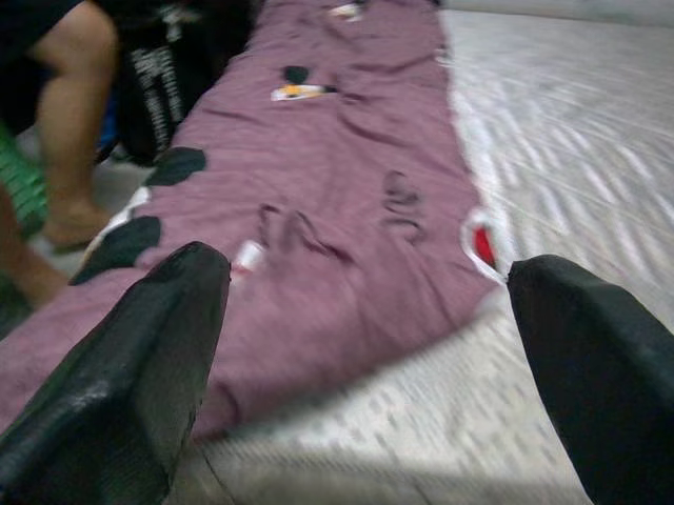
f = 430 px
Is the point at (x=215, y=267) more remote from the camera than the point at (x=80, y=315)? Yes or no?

No

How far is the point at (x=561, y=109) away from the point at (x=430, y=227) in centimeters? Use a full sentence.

The 3D distance between the point at (x=561, y=109) and the point at (x=430, y=227) comes to 49.5 centimetres.

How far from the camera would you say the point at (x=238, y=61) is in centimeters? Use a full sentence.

Measured from the camera, the point at (x=238, y=61) is 83.1 centimetres away.

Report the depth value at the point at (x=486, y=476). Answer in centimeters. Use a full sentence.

From the viewpoint of this photo, the point at (x=486, y=476) is 29.0 centimetres away.

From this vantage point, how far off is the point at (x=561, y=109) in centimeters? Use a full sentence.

The point at (x=561, y=109) appears at a camera distance of 75.6 centimetres.

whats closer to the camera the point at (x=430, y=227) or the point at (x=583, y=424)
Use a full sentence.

Between the point at (x=430, y=227) and the point at (x=583, y=424), the one that comes first in depth is the point at (x=583, y=424).

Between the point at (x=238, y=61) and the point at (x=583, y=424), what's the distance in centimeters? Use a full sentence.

The actual distance between the point at (x=238, y=61) and the point at (x=583, y=424) is close to 88.5 centimetres.

